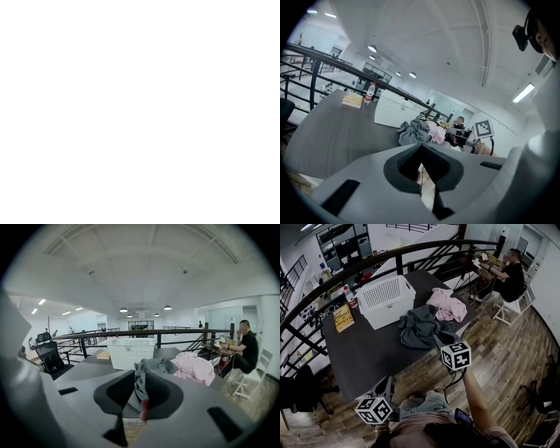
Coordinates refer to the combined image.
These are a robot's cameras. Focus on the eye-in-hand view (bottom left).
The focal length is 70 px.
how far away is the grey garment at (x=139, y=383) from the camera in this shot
The depth at the grey garment at (x=139, y=383) is 9.4 inches.
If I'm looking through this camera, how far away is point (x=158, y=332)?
The distance from the camera to point (x=158, y=332) is 39.8 inches.
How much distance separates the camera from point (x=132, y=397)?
Point (x=132, y=397) sits 8.5 inches from the camera.
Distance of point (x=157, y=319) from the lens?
Seen from the camera, point (x=157, y=319) lies at a depth of 274.3 inches.
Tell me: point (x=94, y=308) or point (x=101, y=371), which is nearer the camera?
Between point (x=94, y=308) and point (x=101, y=371), the lens is nearest to point (x=101, y=371).
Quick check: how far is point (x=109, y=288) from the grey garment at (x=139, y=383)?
The vector from point (x=109, y=288) to the grey garment at (x=139, y=383) has a length of 176.2 inches.
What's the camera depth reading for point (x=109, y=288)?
The range from the camera to point (x=109, y=288) is 120.2 inches.
